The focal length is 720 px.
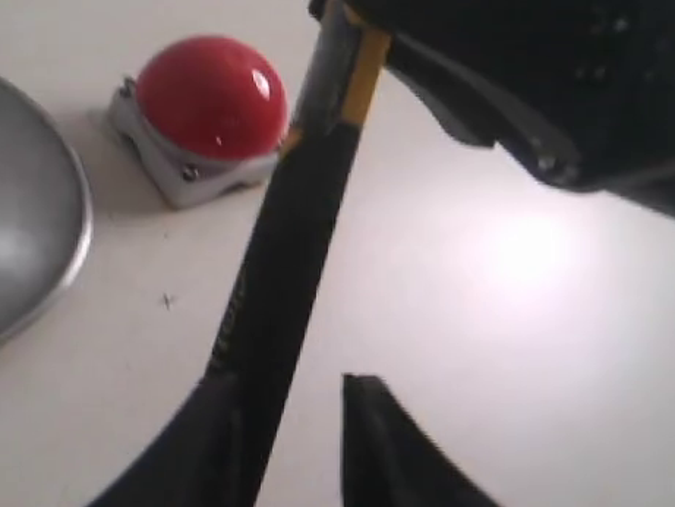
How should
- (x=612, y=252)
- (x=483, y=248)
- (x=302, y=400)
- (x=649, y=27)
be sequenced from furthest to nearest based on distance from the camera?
1. (x=612, y=252)
2. (x=483, y=248)
3. (x=302, y=400)
4. (x=649, y=27)

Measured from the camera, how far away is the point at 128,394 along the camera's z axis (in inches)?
13.21

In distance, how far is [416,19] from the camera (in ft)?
0.519

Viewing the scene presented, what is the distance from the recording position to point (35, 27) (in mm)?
447

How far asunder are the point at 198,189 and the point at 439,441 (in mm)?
329

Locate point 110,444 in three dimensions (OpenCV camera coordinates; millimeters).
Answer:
(-28, 24, 89)

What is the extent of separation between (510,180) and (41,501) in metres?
0.553

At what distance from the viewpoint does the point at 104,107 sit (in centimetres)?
43.3

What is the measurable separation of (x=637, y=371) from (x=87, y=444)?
0.385 metres

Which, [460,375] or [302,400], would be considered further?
[460,375]

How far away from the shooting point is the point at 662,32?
139 mm

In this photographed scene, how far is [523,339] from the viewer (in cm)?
49.2

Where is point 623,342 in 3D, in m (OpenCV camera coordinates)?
(0.205, 0.063, 0.540)

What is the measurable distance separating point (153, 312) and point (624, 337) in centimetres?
35.2

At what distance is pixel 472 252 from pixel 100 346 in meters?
0.277

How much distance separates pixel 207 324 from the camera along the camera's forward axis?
37.9 centimetres

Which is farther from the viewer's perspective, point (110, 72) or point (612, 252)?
point (612, 252)

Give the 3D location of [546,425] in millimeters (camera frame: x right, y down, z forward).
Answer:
(127, 105, 456)

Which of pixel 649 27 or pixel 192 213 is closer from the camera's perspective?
pixel 649 27

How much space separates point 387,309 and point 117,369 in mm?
174

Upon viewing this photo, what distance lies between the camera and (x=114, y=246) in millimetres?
379

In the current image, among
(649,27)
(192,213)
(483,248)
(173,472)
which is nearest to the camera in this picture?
(173,472)

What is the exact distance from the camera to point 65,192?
37.0 cm
